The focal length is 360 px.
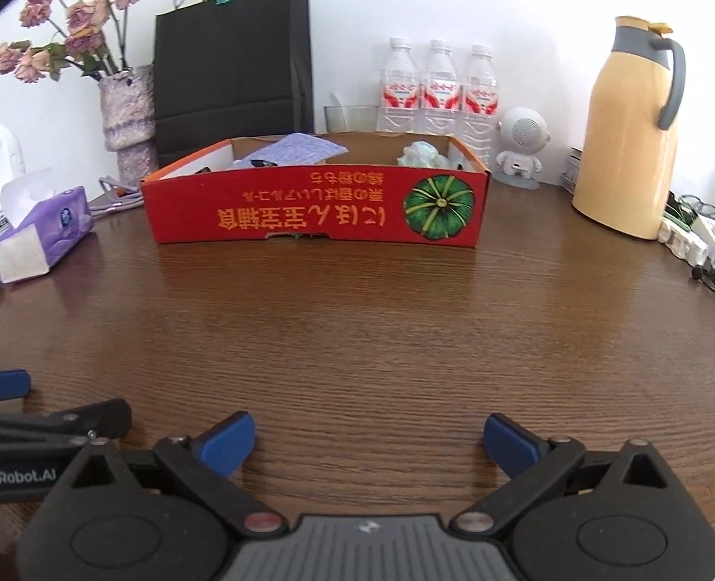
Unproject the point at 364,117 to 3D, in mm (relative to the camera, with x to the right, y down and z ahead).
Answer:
(9, -278, 529)

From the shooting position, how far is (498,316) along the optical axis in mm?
221

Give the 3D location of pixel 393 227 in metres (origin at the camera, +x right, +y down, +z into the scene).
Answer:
(0.030, -0.054, 0.303)

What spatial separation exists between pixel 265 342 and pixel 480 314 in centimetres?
13.5

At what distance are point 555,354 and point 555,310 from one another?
5.0 centimetres

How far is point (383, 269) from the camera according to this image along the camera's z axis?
27.2cm

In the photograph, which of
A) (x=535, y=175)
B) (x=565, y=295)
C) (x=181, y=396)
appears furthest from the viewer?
(x=535, y=175)

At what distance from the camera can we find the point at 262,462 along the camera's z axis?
136mm

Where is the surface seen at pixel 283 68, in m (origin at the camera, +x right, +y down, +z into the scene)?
(-0.104, -0.313, 0.427)

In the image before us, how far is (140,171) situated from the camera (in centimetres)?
54.4

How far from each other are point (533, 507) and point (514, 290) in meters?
0.212

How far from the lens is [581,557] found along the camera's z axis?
36 millimetres

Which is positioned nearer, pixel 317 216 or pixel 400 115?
pixel 317 216

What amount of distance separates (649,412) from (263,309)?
9.73 inches

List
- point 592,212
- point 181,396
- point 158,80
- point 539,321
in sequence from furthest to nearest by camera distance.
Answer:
point 158,80
point 592,212
point 539,321
point 181,396

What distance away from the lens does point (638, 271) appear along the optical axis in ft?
0.945

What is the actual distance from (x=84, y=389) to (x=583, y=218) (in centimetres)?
54.8

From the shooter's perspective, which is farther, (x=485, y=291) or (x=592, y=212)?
(x=592, y=212)

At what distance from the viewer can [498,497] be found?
58 millimetres

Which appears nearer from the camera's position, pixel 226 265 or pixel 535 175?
pixel 226 265

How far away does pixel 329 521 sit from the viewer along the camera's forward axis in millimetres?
52

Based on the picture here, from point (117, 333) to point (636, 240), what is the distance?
1.816 feet

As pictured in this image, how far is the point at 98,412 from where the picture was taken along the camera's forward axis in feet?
0.400
